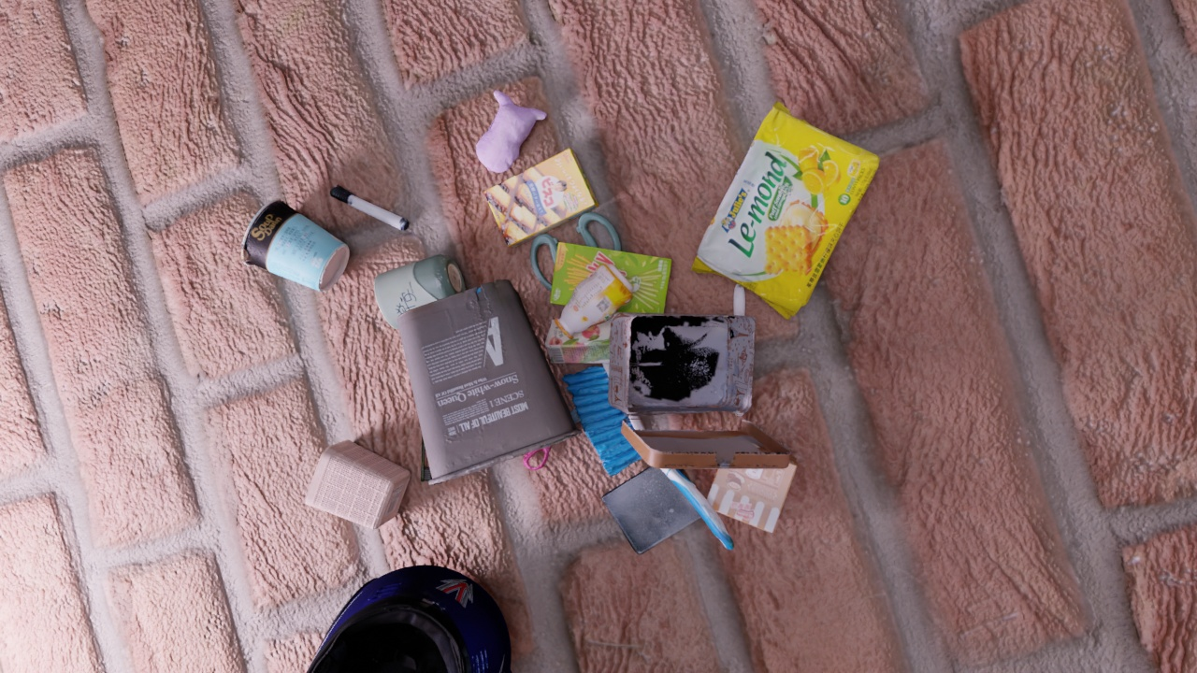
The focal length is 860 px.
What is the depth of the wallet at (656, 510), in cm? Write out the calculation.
Edges: (619, 528), (679, 490)
Real size across the line of sight ≈ 9.8 cm
Apparent size = √((679 − 619)² + (528 − 490)²) = 71 px
Depth = focal length × real size / apparent size = 860 × 9.8 / 71 = 118.7 cm
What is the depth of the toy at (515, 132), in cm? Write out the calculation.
Edges: (519, 105), (488, 170)
Real size across the line of sight ≈ 10.2 cm
Apparent size = √((519 − 488)² + (170 − 105)²) = 72 px
Depth = focal length × real size / apparent size = 860 × 10.2 / 72 = 121.8 cm
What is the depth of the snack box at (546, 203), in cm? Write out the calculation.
Edges: (494, 221), (583, 176)
Real size across the line of sight ≈ 13.9 cm
Apparent size = √((583 − 494)² + (221 − 176)²) = 100 px
Depth = focal length × real size / apparent size = 860 × 13.9 / 100 = 119.5 cm
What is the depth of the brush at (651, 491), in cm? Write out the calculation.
Edges: (603, 367), (728, 549)
Real size across the line of sight ≈ 29.0 cm
Apparent size = √((728 − 603)² + (549 − 367)²) = 221 px
Depth = focal length × real size / apparent size = 860 × 29.0 / 221 = 112.9 cm
